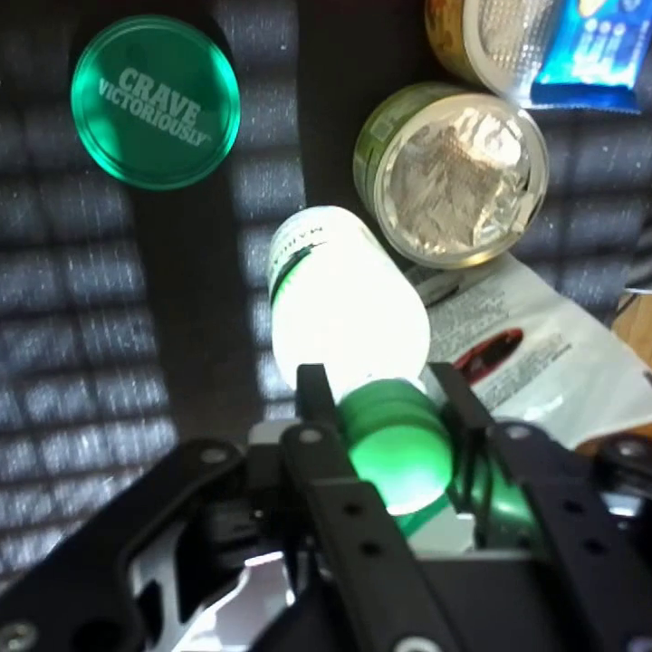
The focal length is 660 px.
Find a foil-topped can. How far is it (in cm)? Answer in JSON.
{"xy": [465, 181], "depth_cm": 32.2}
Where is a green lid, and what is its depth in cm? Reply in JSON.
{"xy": [156, 102], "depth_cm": 35.0}
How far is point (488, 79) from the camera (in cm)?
29.8
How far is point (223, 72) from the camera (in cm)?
34.3
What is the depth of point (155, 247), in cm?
39.7
